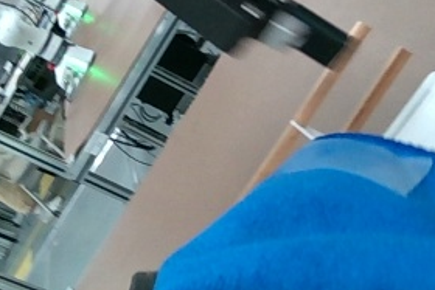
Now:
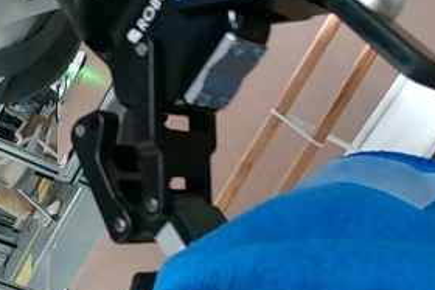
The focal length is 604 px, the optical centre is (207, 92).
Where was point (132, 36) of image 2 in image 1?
moved
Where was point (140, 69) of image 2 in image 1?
moved
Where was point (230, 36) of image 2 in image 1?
moved
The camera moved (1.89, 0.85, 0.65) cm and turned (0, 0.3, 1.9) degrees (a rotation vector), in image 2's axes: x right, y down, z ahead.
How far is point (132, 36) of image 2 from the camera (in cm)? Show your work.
Same point in image 1: it moved, so can't triangulate
Depth ≈ 23.5 cm
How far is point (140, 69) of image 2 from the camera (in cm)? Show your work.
Same point in image 1: it moved, so can't triangulate
Depth ≈ 23.4 cm
